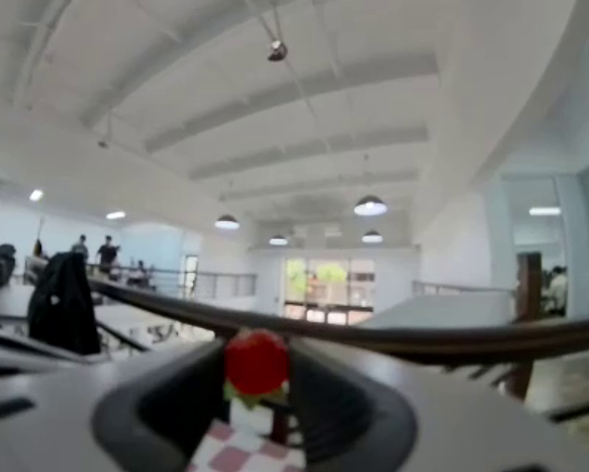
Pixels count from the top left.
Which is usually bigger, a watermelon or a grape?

A watermelon

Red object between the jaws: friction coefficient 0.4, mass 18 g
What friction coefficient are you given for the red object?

0.4

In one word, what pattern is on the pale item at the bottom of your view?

Checkered

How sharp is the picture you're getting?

Rather blurry

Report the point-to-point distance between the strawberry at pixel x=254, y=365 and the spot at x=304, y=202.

The direct distance between the strawberry at pixel x=254, y=365 and the spot at x=304, y=202 works out to 5.98 m.

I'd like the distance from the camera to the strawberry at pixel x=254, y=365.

Along the camera's viewing axis, the strawberry at pixel x=254, y=365 is 0.10 m out.

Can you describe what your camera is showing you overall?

I'm looking out across a large, bright room with a high white ceiling, hanging lamps and railings. Close to me, a round red object with green at its base is between my dark gripper jaws. A few people are in the background on the left, and there are glass doors or windows at the far end.

